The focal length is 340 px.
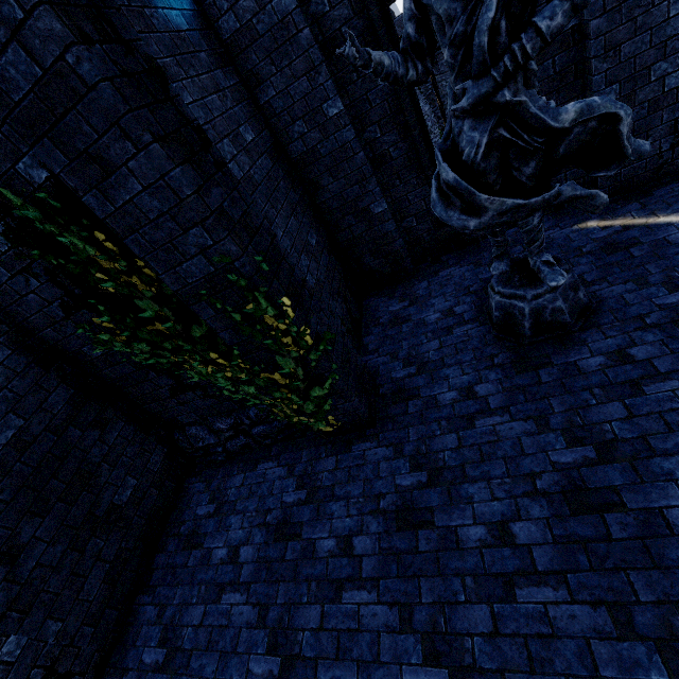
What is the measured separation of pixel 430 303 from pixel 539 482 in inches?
120

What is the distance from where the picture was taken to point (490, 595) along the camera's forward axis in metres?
2.64

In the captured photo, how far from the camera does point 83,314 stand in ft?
12.3

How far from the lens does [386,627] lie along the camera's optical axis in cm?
282

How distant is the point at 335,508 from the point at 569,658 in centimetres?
220

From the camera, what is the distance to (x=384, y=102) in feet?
15.4

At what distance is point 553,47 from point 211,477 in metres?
7.33

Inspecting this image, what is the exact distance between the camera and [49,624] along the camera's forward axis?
351cm

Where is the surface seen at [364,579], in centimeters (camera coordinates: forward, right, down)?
(315, 23, 223)

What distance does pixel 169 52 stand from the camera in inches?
128

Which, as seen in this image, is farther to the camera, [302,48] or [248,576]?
[302,48]

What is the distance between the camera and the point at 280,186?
4625 millimetres

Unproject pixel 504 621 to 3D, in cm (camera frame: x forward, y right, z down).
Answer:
(251, 122, 208)

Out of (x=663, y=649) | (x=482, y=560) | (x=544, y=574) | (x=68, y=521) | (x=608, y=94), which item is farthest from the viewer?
(x=608, y=94)

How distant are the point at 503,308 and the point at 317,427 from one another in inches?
105

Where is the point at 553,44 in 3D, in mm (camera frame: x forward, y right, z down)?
(4137, 2605, -3600)

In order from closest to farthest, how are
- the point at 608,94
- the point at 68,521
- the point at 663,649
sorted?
the point at 663,649
the point at 68,521
the point at 608,94

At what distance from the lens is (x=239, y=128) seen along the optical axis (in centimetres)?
405

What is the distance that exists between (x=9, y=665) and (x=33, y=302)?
11.5 ft

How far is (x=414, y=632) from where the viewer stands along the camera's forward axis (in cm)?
271

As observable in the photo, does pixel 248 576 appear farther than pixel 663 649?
Yes

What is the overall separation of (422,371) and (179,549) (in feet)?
13.0

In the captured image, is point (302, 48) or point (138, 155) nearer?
point (138, 155)
